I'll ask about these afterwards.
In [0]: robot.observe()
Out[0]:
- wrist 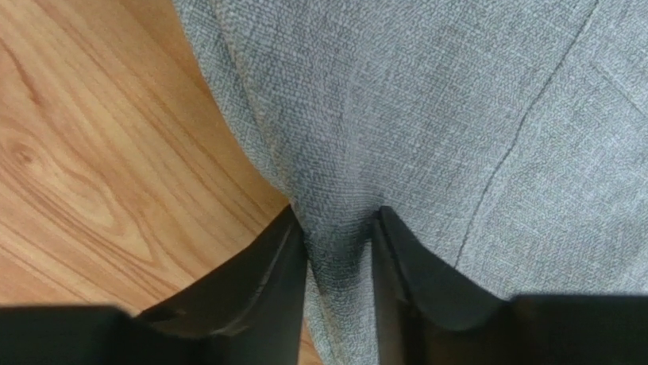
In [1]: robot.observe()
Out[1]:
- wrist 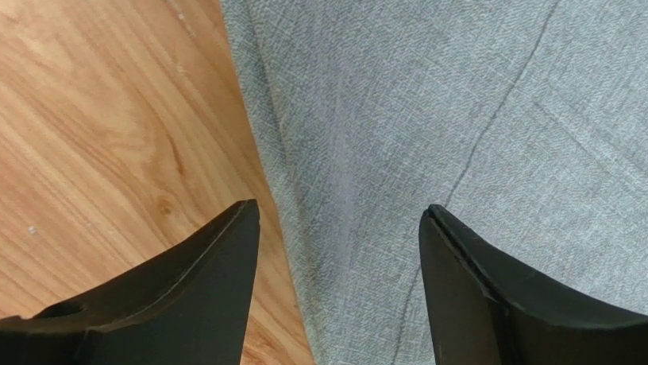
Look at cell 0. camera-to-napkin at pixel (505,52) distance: 0.143 metres
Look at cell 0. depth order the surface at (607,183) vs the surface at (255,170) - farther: the surface at (607,183)
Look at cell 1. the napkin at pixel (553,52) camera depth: 0.195 metres
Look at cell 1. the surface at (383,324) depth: 0.206 metres
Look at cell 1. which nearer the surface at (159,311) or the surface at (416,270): the surface at (159,311)
